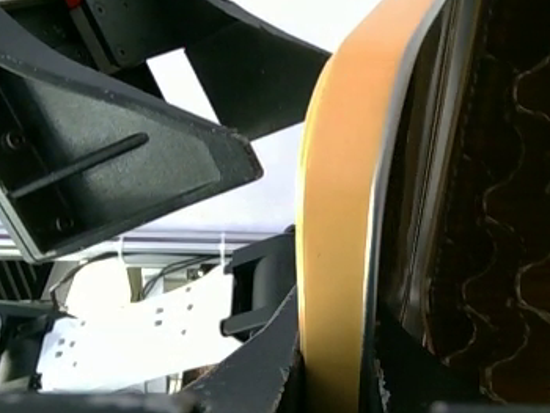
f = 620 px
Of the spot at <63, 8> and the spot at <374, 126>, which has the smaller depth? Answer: the spot at <374, 126>
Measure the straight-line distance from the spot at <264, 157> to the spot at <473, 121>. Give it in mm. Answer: 527 mm
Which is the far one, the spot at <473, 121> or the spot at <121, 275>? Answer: the spot at <121, 275>
